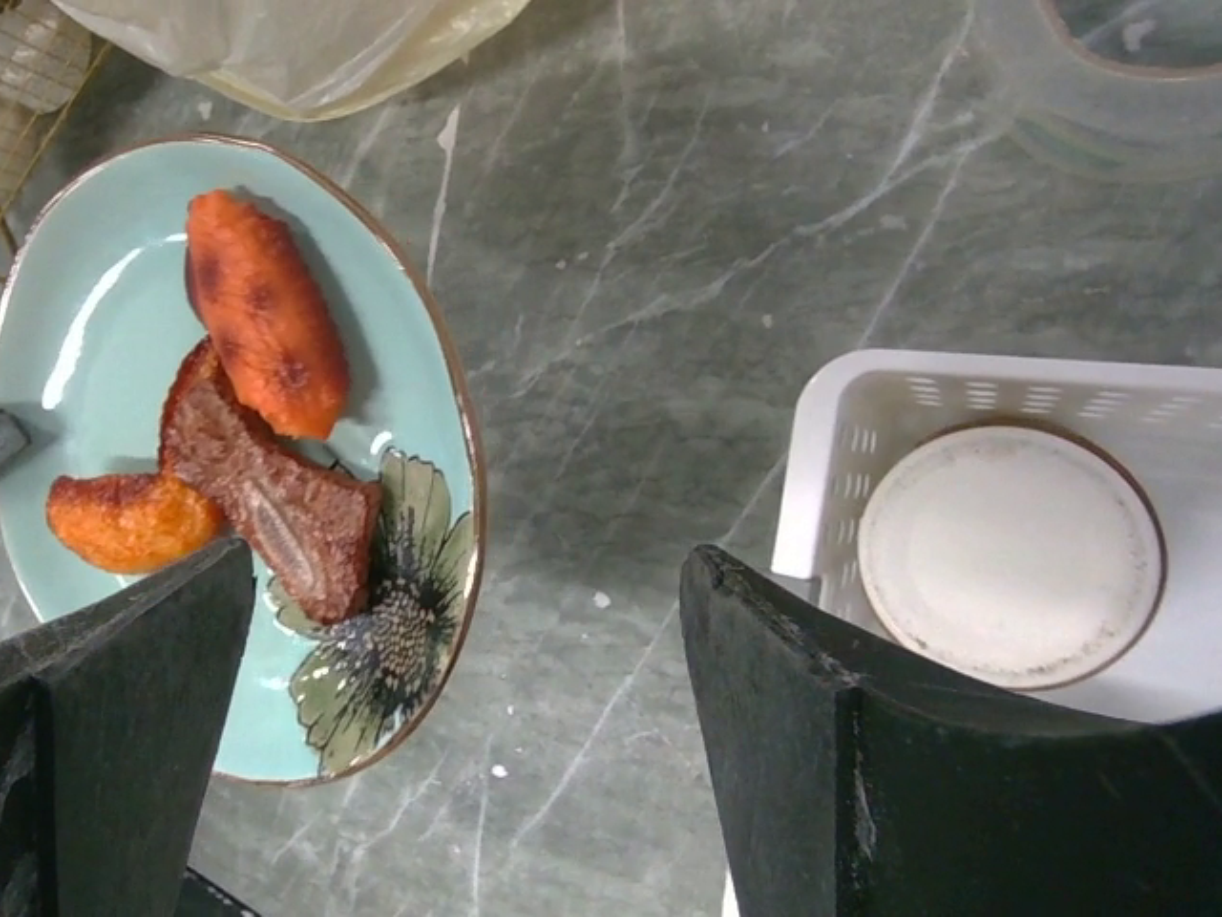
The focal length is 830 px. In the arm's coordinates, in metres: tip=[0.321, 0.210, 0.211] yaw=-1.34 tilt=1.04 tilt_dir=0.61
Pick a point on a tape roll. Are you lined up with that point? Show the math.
Tape roll: at (1127, 123)
Spot straight below the gripper: (761, 528)
Error right in the image: about 0.114 m
Error up in the image: about 0.115 m
Image right, in the arm's axes = (cos(yaw), sin(yaw)) = (cos(-1.34), sin(-1.34)) = (0.229, -0.973)
Image up, in the arm's axes = (-sin(yaw), cos(yaw)) = (0.973, 0.229)
Move = error right * image right + error up * image up = 0.114 * (0.229, -0.973) + 0.115 * (0.973, 0.229) = (0.138, -0.085) m
Goal = tip + move = (0.321, 0.210) + (0.138, -0.085) = (0.459, 0.125) m
Distance to move = sqrt(0.138^2 + (-0.085)^2) = 0.162 m
Lined up (within 0.02 m)? 0.162 >= 0.02, so no
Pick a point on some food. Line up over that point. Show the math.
Food: at (249, 285)
Spot straight below the gripper: (761, 528)
Error right in the image: about -0.086 m
Error up in the image: about 0.067 m
Image right, in the arm's axes = (cos(yaw), sin(yaw)) = (cos(-1.34), sin(-1.34)) = (0.229, -0.973)
Image up, in the arm's axes = (-sin(yaw), cos(yaw)) = (0.973, 0.229)
Move = error right * image right + error up * image up = -0.086 * (0.229, -0.973) + 0.067 * (0.973, 0.229) = (0.045, 0.099) m
Goal = tip + move = (0.321, 0.210) + (0.045, 0.099) = (0.366, 0.309) m
Distance to move = sqrt(0.045^2 + 0.099^2) = 0.109 m
Lined up before the move (within 0.02 m)? 0.109 >= 0.02, so no
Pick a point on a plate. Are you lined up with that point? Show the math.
Plate: at (98, 333)
Spot straight below the gripper: (761, 528)
Error right in the image: about -0.174 m
Error up in the image: about 0.067 m
Image right, in the arm's axes = (cos(yaw), sin(yaw)) = (cos(-1.34), sin(-1.34)) = (0.229, -0.973)
Image up, in the arm's axes = (-sin(yaw), cos(yaw)) = (0.973, 0.229)
Move = error right * image right + error up * image up = -0.174 * (0.229, -0.973) + 0.067 * (0.973, 0.229) = (0.025, 0.185) m
Goal = tip + move = (0.321, 0.210) + (0.025, 0.185) = (0.346, 0.395) m
Distance to move = sqrt(0.025^2 + 0.185^2) = 0.187 m
Lined up (within 0.02 m)? 0.187 >= 0.02, so no
